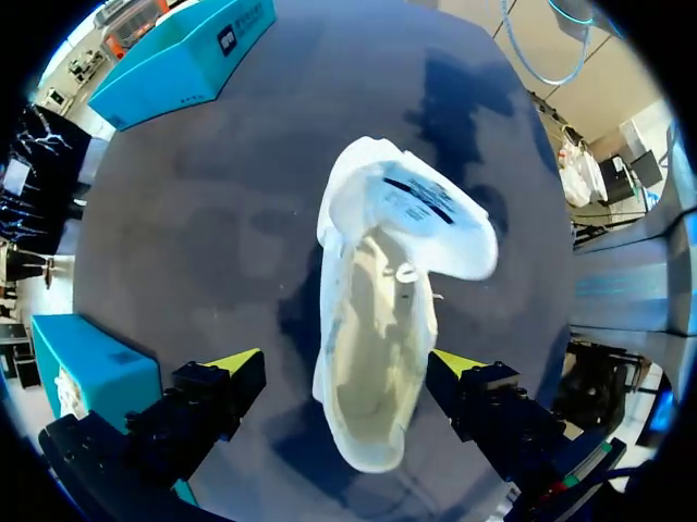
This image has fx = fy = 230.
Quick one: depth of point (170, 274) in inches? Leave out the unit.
9.0
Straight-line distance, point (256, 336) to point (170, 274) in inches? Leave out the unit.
5.6
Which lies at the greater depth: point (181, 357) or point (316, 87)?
point (316, 87)
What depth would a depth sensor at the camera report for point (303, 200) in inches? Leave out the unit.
9.7
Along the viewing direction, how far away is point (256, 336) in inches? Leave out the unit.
9.0
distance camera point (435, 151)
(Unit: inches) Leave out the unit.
10.3
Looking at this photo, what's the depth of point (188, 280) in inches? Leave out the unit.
9.1
